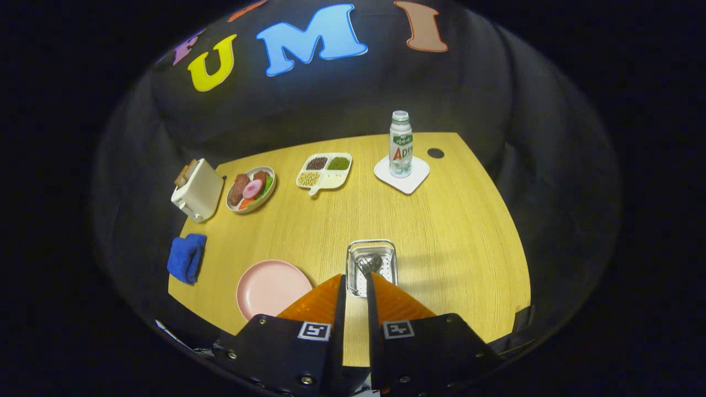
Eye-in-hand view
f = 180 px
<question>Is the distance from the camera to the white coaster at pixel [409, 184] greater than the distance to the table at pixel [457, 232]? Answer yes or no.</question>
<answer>Yes.</answer>
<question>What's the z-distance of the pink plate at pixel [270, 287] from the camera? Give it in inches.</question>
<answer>12.8 inches.</answer>
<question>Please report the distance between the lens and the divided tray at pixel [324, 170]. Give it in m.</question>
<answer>0.528 meters.</answer>
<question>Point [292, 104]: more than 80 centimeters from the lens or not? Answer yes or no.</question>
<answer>No.</answer>
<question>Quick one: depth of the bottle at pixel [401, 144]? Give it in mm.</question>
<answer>389 millimeters.</answer>
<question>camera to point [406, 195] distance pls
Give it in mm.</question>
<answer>439 millimeters.</answer>
